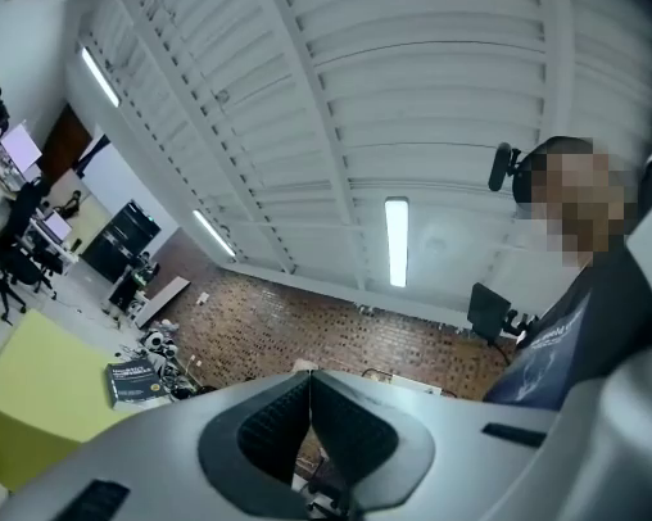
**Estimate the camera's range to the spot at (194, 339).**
326 cm

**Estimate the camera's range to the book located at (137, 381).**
44 cm

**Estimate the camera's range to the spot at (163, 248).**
669 cm

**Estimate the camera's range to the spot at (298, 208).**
260 cm

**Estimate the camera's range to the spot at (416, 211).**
193 cm

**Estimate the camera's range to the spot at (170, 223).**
723 cm

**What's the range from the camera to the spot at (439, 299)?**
272 cm

